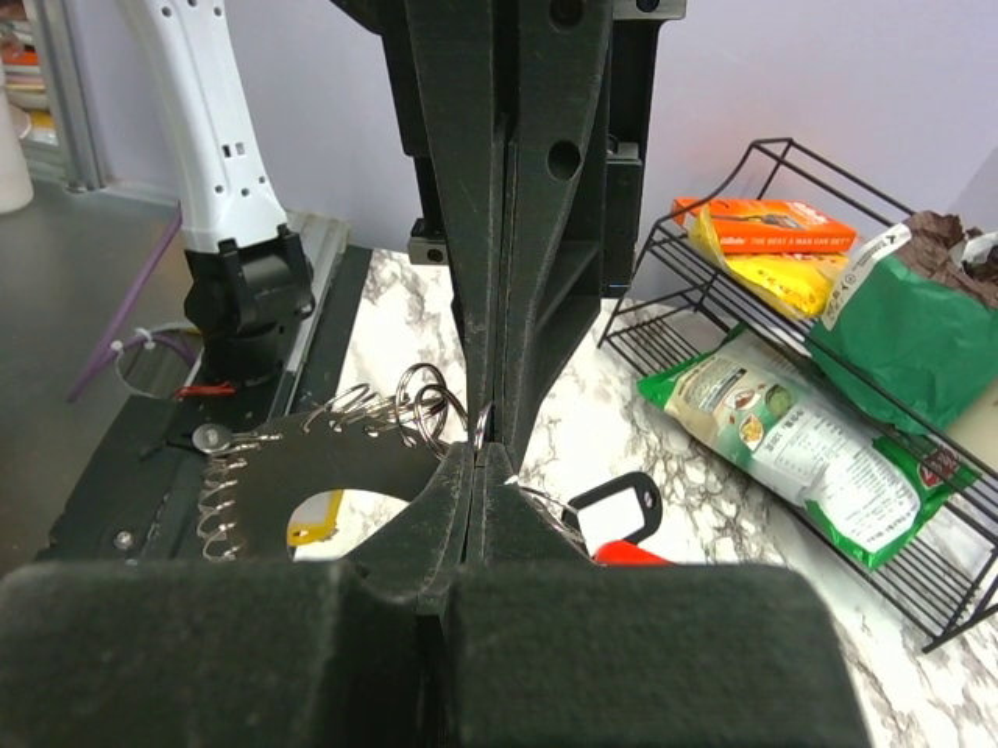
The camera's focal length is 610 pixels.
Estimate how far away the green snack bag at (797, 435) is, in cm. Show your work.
Real size: about 9.7 cm
Endpoints: (761, 482), (826, 398)
Size in the image = sqrt((826 - 761)^2 + (482 - 398)^2) = 106 px
Distance from the camera = focal length * real size / size in the image = 610 * 9.7 / 106 = 55.8 cm
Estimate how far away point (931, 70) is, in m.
0.66
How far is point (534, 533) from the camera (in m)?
0.09
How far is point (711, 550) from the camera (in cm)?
54.7
